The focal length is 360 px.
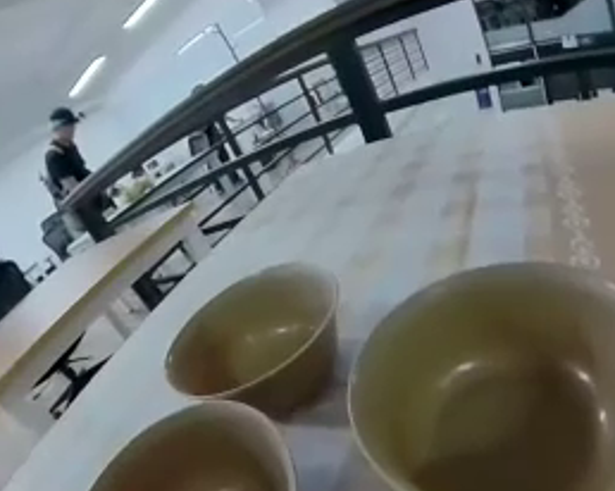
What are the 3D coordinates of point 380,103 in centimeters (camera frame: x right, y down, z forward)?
(16.5, -32.6, 83.4)

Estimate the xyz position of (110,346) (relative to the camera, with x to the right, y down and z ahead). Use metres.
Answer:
(-1.373, 0.652, 2.205)

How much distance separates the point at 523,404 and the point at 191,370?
0.18 metres

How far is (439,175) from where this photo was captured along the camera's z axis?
1.335ft

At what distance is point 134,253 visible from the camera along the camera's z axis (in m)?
0.93

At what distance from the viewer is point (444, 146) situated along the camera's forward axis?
1.599ft

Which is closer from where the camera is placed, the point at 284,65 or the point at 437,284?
the point at 437,284

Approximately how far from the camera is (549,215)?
0.26m

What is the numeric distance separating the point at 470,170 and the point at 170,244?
878mm

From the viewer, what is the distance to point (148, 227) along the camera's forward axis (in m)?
1.10

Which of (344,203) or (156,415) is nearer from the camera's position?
(156,415)

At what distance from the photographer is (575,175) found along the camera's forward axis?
0.29 meters

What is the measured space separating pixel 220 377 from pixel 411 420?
0.428ft

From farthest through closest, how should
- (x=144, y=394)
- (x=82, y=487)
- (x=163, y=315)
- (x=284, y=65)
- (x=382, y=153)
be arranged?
(x=284, y=65)
(x=382, y=153)
(x=163, y=315)
(x=144, y=394)
(x=82, y=487)

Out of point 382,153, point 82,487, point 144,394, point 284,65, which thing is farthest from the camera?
point 284,65

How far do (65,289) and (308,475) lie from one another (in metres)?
1.14

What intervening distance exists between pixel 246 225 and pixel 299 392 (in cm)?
39.5

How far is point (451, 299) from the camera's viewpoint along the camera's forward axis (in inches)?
6.18

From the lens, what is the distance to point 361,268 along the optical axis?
0.30 m

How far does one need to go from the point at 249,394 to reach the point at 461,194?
0.28 m

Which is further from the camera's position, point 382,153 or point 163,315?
point 382,153

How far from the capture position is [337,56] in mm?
803

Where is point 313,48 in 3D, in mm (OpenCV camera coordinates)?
(18, -440, 799)
